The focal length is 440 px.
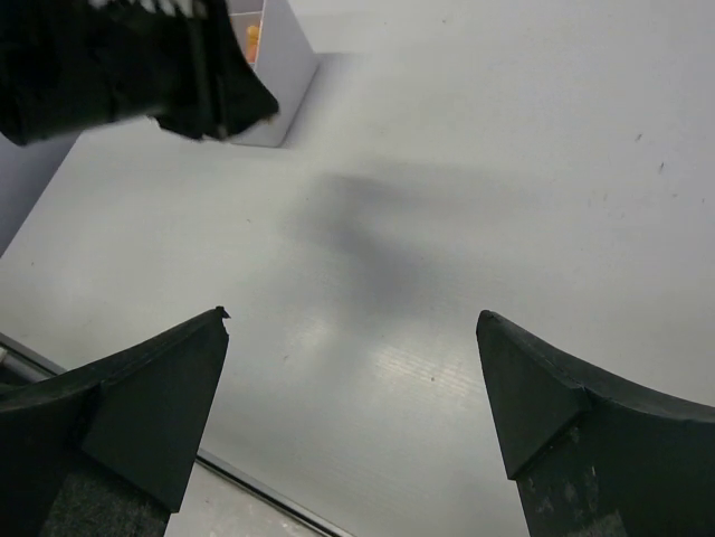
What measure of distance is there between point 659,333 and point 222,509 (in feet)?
1.275

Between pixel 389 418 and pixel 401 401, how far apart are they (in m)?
0.018

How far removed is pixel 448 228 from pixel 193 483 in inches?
13.29

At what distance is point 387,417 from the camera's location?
1.215ft

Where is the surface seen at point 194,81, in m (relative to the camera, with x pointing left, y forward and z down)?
(0.116, 0.293, -0.124)

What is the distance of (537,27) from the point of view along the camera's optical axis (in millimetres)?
478

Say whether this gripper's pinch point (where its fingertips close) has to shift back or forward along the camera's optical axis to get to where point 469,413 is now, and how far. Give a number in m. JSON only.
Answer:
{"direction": "forward", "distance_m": 0.200}

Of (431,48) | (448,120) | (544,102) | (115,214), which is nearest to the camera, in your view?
(544,102)

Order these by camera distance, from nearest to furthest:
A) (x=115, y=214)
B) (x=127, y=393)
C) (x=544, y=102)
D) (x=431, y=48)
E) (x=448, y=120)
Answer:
1. (x=127, y=393)
2. (x=544, y=102)
3. (x=448, y=120)
4. (x=431, y=48)
5. (x=115, y=214)

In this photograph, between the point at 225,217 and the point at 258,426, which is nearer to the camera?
the point at 258,426

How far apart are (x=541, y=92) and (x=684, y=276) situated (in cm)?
22.5

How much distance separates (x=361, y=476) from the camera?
35.9 centimetres

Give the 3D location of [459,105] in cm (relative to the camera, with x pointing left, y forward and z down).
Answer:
(-10.0, 47.2, -17.2)

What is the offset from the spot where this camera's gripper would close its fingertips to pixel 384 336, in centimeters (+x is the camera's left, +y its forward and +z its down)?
(-2.2, 25.0, 4.5)

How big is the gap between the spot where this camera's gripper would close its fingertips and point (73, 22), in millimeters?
208

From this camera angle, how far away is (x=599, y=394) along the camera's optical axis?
7.7cm

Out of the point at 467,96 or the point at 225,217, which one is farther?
the point at 225,217

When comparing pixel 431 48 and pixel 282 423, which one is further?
pixel 431 48

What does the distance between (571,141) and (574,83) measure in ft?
0.232

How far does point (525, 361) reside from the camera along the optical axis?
0.338 ft

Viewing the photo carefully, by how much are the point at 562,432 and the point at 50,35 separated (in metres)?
0.270

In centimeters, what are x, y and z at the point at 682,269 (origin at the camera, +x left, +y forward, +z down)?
(-24.3, 33.5, 0.3)

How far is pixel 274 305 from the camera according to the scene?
1.493 feet

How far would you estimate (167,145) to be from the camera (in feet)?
2.066

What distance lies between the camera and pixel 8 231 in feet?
2.297

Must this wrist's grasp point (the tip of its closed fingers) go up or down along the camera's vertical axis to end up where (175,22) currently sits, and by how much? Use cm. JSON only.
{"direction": "up", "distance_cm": 17.2}

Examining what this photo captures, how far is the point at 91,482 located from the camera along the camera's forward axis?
78 mm
